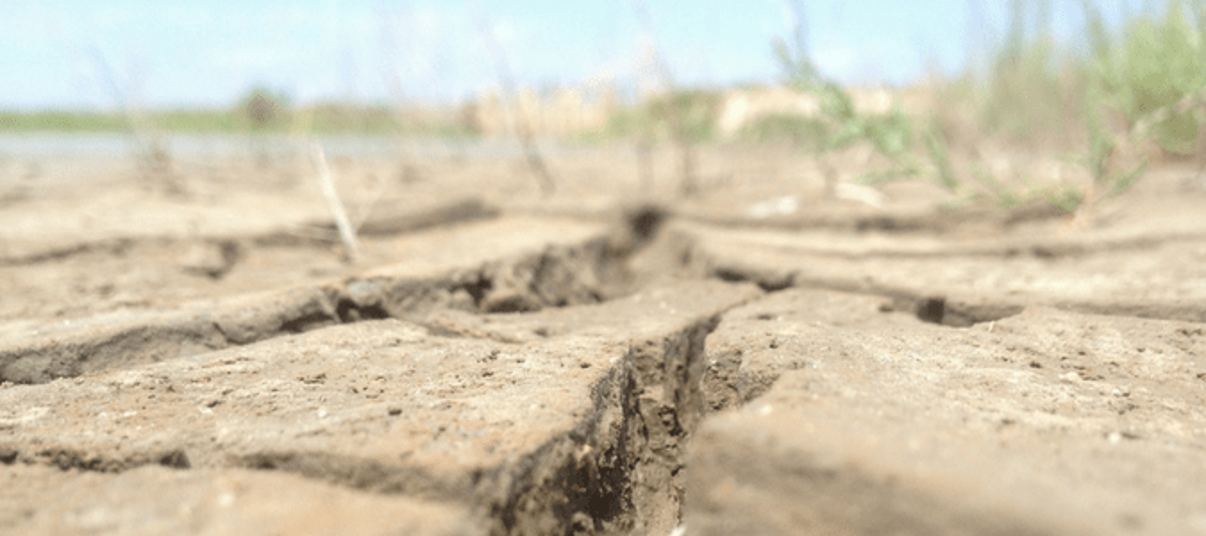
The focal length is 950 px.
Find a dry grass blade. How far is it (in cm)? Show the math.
Location: (336, 206)
Endpoints: (315, 143), (358, 261)
Size in the image = √((358 - 315)² + (261 - 143)²) = 126 px
Physical size ≈ 8.7 cm
Distance = focal length × physical size / size in the image = 950 × 8.7 / 126 = 65.6 cm
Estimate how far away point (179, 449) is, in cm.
38.6
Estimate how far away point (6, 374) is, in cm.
44.5
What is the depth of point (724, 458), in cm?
35.7
